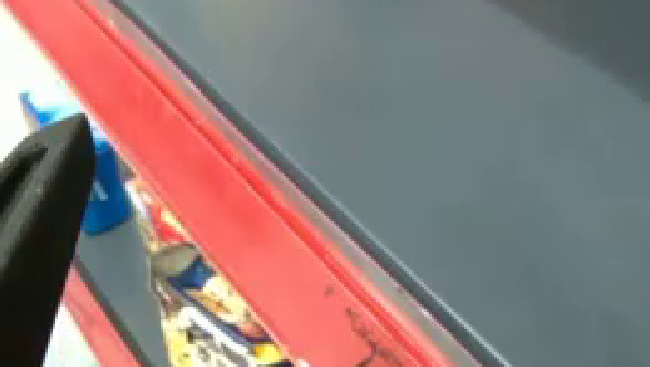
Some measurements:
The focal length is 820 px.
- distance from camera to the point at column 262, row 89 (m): 0.324
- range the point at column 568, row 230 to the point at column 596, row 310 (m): 0.032
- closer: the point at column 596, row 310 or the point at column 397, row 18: point at column 596, row 310
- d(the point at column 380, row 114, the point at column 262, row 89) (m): 0.049
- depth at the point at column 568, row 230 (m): 0.268
